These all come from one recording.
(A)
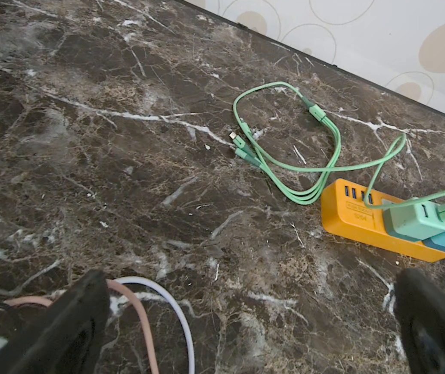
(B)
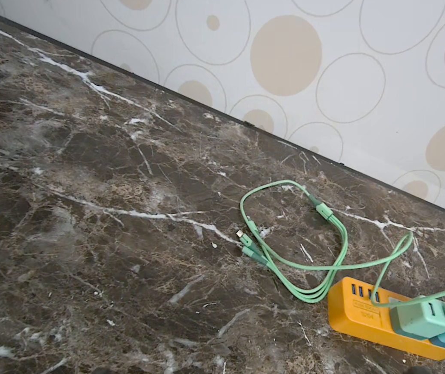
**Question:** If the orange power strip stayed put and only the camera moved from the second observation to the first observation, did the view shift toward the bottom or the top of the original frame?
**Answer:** the bottom

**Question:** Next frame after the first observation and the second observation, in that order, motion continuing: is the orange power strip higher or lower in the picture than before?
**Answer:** lower

